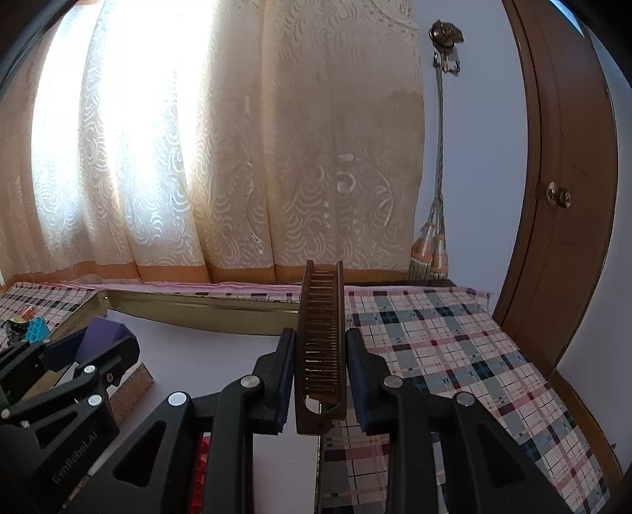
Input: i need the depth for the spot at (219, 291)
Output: Roughly 12.8 inches from the viewpoint.
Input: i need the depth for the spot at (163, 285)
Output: Roughly 13.2 inches from the viewpoint.
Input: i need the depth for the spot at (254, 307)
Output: Roughly 9.1 inches from the viewpoint.
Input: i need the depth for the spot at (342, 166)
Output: Roughly 11.2 inches from the viewpoint.
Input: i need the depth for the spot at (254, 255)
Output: Roughly 13.3 inches from the viewpoint.
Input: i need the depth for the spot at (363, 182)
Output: Roughly 11.7 inches from the viewpoint.
